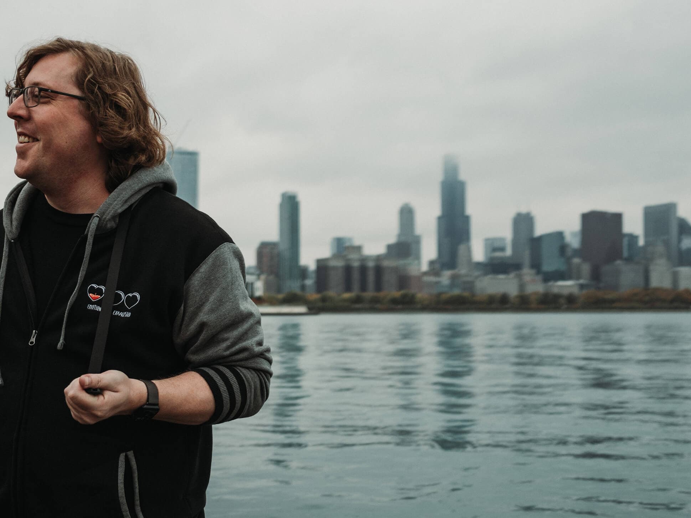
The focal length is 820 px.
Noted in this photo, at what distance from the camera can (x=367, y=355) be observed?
46.5 metres

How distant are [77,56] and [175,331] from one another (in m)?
0.76

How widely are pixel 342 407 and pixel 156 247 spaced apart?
20.7 meters

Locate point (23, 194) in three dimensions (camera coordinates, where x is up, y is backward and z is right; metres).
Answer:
(0.17, -2.19, -0.87)

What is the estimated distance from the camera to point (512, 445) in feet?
56.2

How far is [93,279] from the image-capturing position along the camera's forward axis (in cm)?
199

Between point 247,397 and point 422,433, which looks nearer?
point 247,397

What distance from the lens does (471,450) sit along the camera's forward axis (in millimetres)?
16416

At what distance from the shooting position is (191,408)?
6.25 feet

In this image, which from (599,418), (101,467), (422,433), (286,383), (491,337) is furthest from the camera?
(491,337)

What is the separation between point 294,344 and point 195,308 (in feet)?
189

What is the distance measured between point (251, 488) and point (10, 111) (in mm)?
10813

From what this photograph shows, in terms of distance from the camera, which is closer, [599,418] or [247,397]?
[247,397]

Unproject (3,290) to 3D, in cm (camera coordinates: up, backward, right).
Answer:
(-8, -212, -89)

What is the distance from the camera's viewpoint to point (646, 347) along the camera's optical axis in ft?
186

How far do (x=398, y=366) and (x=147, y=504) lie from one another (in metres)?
36.3

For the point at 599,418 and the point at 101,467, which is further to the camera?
the point at 599,418

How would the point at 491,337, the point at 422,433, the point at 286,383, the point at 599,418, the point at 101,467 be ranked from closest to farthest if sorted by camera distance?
the point at 101,467 → the point at 422,433 → the point at 599,418 → the point at 286,383 → the point at 491,337

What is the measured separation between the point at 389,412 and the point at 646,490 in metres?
9.09

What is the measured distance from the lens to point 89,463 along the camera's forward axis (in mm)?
1949

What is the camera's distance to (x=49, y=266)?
2.08m

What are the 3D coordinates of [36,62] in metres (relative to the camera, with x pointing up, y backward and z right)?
(0.53, -2.18, -0.83)

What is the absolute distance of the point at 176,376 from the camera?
196cm
